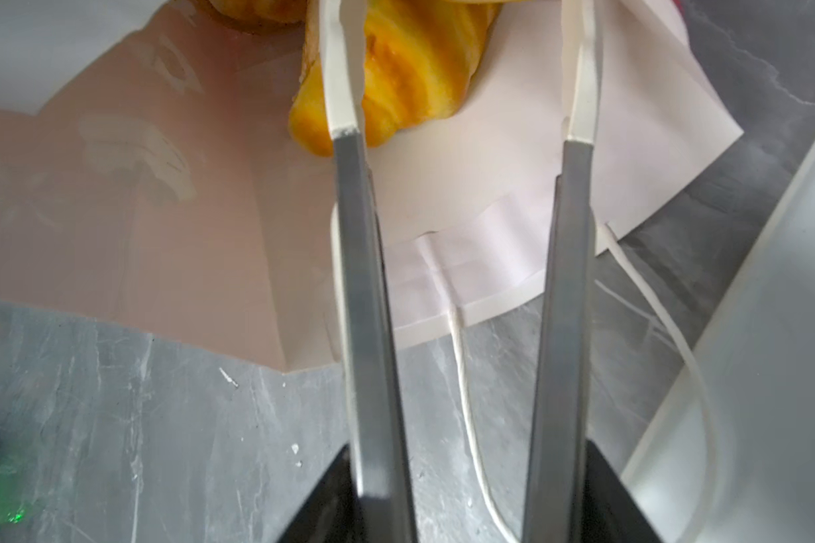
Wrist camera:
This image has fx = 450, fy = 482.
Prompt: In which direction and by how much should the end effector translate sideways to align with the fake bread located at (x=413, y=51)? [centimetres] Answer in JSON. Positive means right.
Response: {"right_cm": -1.9}

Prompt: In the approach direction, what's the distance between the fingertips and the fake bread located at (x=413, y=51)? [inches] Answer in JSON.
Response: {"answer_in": 5.3}

